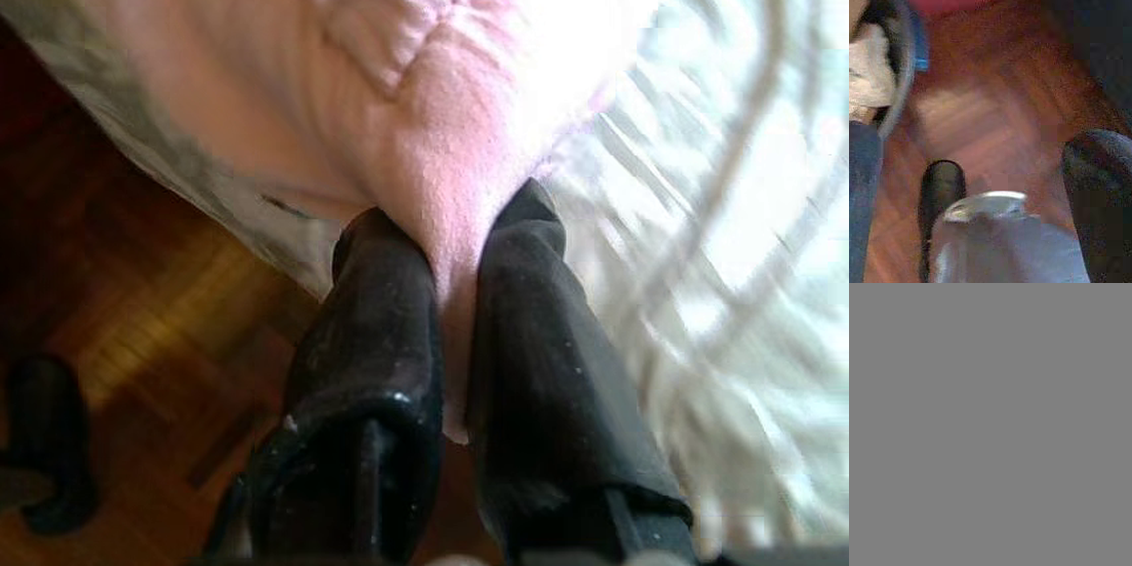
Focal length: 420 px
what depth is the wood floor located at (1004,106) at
approximately 66 cm
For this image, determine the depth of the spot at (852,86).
approximately 44 cm
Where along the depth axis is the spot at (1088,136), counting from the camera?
approximately 10 cm
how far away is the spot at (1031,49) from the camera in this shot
approximately 67 cm
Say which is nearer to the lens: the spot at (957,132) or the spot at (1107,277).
the spot at (1107,277)
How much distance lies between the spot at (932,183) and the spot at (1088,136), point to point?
approximately 52 cm
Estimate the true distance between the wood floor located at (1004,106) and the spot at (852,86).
approximately 28 cm
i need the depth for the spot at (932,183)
approximately 60 cm
